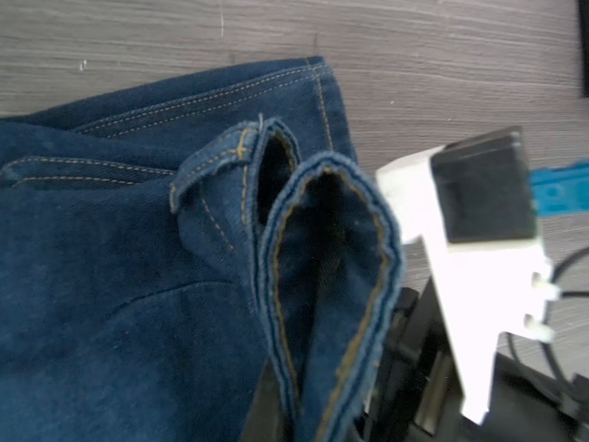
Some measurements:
(1) Find the depth of the spot at pixel (571, 428). I need it in inches. Roughly is fine. Tell me briefly.
Solution: Estimated at 4 inches.
(2) distance from the spot at pixel (447, 194) to the spot at pixel (521, 425) (inches)? Roughly is fine. Tell me briefly.
Solution: It's about 3 inches.
(3) Depth estimate for the spot at pixel (521, 425), please. I need it in inches. Roughly is fine. Tell me briefly.
Solution: 4 inches or so.
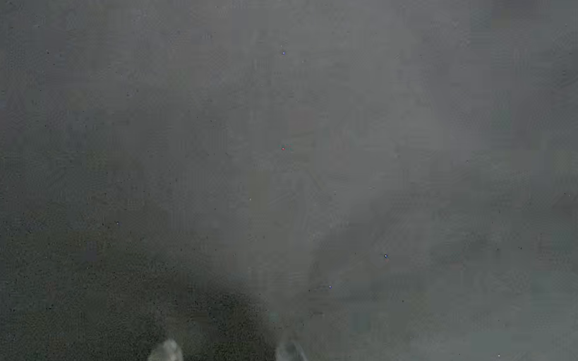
(4) Find the depth of the spot at pixel (260, 88). I need it in inches. Roughly is fine. Tell me briefly.
Solution: Estimated at 4 inches.
(5) distance from the spot at pixel (260, 88) to the spot at pixel (458, 21) (inches)? Roughly is fine. Tell me briefly.
Solution: It's about 3 inches.
(6) Depth estimate for the spot at pixel (368, 74), please. I need it in inches. Roughly is fine. Tell me briefly.
Solution: 5 inches or so.
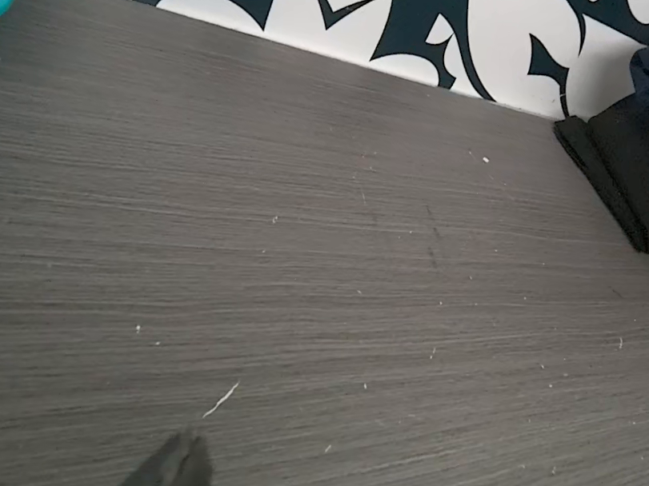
(7) Find the depth of the spot at pixel (533, 476). I need it in inches. Roughly is fine. Tell me briefly.
Solution: Estimated at 14 inches.
(8) distance from the spot at pixel (90, 319) to the spot at pixel (150, 116) (inches)? Roughly is fine. Tell me briefly.
Solution: It's about 6 inches.
(9) Depth estimate for the spot at pixel (264, 316), please. I need it in inches. Roughly is fine. Tell me briefly.
Solution: 14 inches or so.
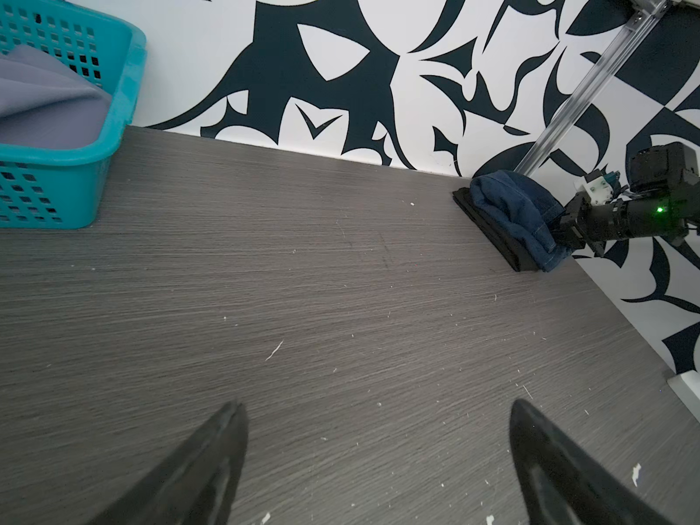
(10) Find the depth of the black skirt at (493, 236). I need it in inches. Roughly is fine. Tell me briefly.
Solution: Estimated at 22 inches.
(11) distance from the spot at pixel (301, 438) to the black skirt at (493, 236) (inches)? Roughly is fine. Tell me briefly.
Solution: It's about 19 inches.
(12) Depth estimate for the spot at pixel (301, 438), please. I need it in inches. Roughly is fine. Tell me briefly.
Solution: 10 inches or so.
